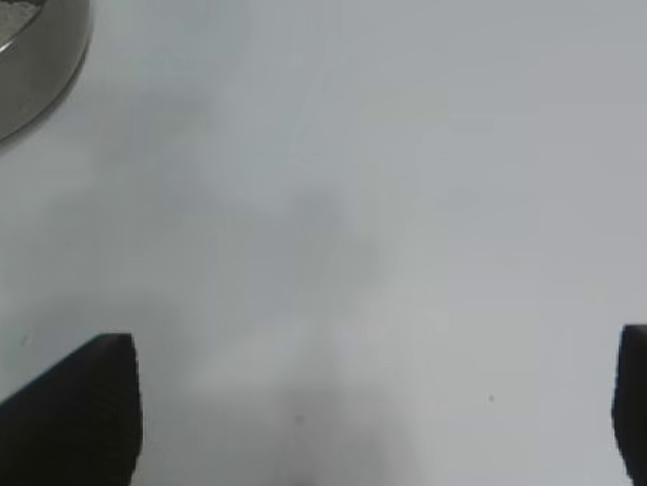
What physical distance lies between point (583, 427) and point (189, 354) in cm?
17.3

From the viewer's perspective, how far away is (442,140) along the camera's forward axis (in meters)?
0.381

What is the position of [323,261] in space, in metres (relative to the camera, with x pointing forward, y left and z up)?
(0.350, 0.000, -0.009)

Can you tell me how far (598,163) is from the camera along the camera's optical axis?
368 millimetres

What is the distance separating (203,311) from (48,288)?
0.074 meters

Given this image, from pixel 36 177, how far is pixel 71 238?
0.144 feet

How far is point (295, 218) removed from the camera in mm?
363

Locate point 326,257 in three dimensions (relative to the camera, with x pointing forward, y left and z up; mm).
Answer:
(351, -1, -7)

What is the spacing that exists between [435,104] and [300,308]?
14.0cm

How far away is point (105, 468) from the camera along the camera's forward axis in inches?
4.40

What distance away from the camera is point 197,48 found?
1.385 ft

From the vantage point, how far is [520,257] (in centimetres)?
34.5

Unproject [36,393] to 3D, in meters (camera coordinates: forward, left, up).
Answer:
(0.101, 0.038, -0.020)

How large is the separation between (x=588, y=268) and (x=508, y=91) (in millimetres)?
113

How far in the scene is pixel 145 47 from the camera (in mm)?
425

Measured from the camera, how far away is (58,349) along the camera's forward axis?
0.337 m

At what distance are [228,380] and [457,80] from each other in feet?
0.676

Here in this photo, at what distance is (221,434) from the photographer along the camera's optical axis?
1.030 feet
